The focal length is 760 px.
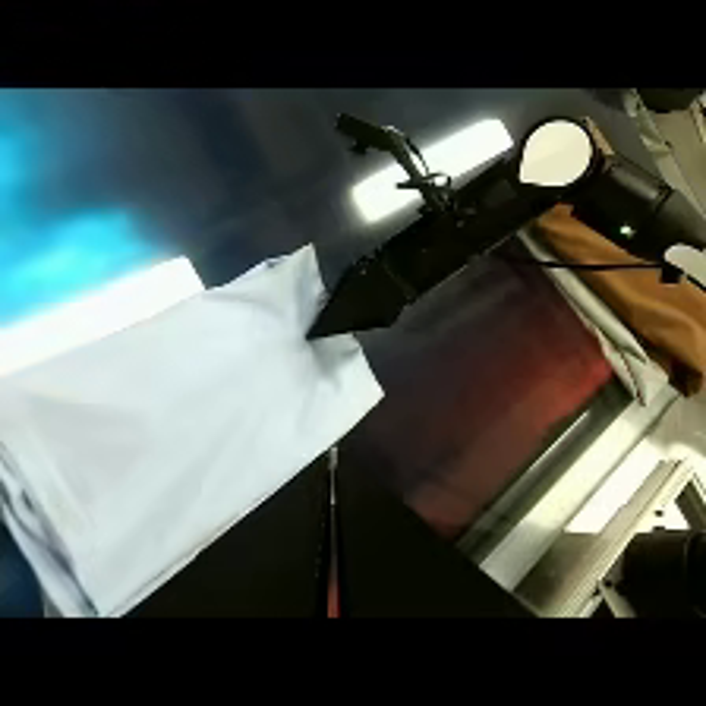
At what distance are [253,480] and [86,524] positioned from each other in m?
0.135

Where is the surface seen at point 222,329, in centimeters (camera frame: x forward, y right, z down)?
(62.1, -8.8, -2.9)

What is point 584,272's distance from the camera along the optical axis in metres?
0.885

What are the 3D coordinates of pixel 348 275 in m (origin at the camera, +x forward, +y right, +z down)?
(0.620, 0.016, -0.073)

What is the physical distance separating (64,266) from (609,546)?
2.024ft

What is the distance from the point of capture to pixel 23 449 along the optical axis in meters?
0.511

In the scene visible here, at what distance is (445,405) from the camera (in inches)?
29.32

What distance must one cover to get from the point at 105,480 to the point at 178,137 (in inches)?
11.77

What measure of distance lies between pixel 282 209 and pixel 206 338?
0.153 m

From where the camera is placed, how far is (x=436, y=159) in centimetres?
81.3

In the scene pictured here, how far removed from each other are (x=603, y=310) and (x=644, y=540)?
268mm

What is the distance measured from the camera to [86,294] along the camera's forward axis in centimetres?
56.8

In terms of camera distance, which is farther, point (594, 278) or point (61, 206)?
point (594, 278)

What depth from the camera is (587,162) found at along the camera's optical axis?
53.6 cm

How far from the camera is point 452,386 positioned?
29.71 inches

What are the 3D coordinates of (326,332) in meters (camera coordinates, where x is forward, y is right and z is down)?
(0.640, -0.002, -0.028)

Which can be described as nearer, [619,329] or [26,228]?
[26,228]

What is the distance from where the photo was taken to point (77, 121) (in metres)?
0.601

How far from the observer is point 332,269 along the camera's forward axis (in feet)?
2.308

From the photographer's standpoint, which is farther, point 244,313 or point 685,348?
point 685,348

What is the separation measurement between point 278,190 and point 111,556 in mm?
351
